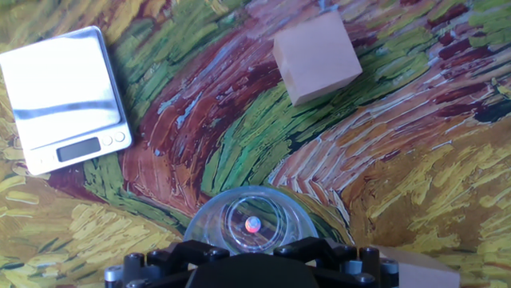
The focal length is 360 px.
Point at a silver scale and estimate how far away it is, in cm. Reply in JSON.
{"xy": [65, 95], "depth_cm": 35.4}
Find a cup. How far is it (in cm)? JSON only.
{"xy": [249, 222], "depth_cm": 35.4}
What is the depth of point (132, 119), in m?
0.363
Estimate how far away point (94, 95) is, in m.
0.354
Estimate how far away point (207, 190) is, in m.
0.360
